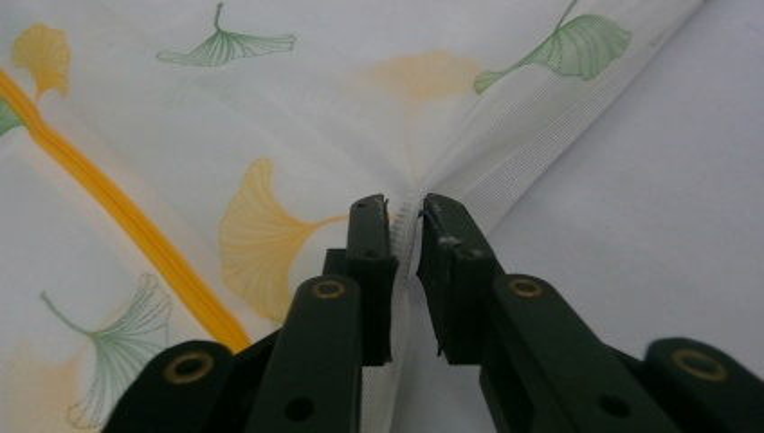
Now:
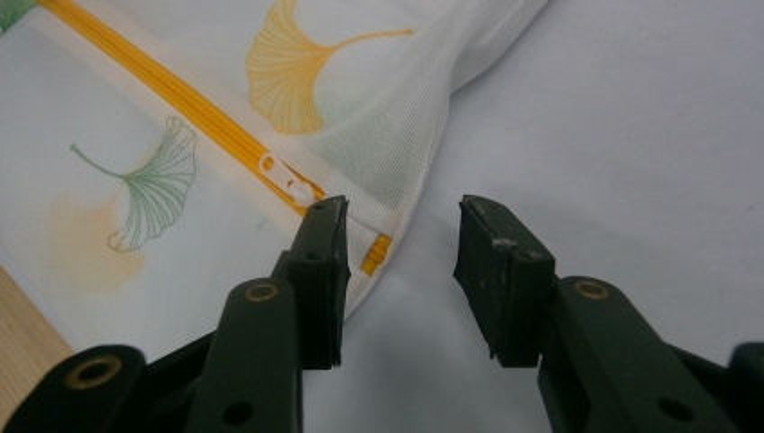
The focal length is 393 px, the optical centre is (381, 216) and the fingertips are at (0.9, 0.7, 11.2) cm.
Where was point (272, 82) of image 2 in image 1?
[248, 258]
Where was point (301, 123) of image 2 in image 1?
[277, 309]
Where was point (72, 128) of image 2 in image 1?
[45, 270]
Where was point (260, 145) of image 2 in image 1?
[237, 323]
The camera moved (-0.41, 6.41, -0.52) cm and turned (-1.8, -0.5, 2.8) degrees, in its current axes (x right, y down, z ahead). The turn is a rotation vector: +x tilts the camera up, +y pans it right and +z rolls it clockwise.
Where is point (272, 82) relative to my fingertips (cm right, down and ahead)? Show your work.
Match in image 1: (248, 258)
Lens distortion: small
Corrected for the turn = (248, 258) rotated by (1.8, 0.5, -2.8) degrees = (254, 252)
Disparity in y = 252 - 82 = 170 px
Pixels from centre = 252 - 216 = 36 px
Depth = (focal length × move down - pixels from centre × move ahead) / disparity = (393 × 6.41 - 36 × (-0.52)) / 170 = (2519.13 - (-18.72)) / 170 = 2537.85 / 170 = 14.9 cm
Right of the camera = (x - centre x) × depth / focal length = (272 - 381) × 14.9 / 393 = -4.1 cm
Down from the camera = (y - centre y) × depth / focal length = (82 - 216) × 14.9 / 393 = -5.1 cm
Offset = (right, down, depth) - fingertips = (-4.1, -5.1, 14.9) - (0.9, 0.7, 11.2) = (-5.0, -5.8, 3.7) cm
Between the fingers? no
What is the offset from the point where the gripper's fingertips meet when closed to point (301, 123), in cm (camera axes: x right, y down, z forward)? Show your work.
Match in image 1: (277, 309)
Lens distortion: small
Corrected for the turn = (277, 309) rotated by (1.8, 0.5, -2.8) degrees = (286, 301)
Disparity in y = 301 - 123 = 178 px
Pixels from centre = 301 - 216 = 85 px
Depth = (focal length × move down - pixels from centre × move ahead) / disparity = (393 × 6.41 - 85 × (-0.52)) / 178 = (2519.13 - (-44.2)) / 178 = 2563.33 / 178 = 14.4 cm
Right of the camera = (x - centre x) × depth / focal length = (301 - 381) × 14.4 / 393 = -2.9 cm
Down from the camera = (y - centre y) × depth / focal length = (123 - 216) × 14.4 / 393 = -3.4 cm
Offset = (right, down, depth) - fingertips = (-2.9, -3.4, 14.4) - (0.9, 0.7, 11.2) = (-3.8, -4.1, 3.2) cm
Between the fingers? no
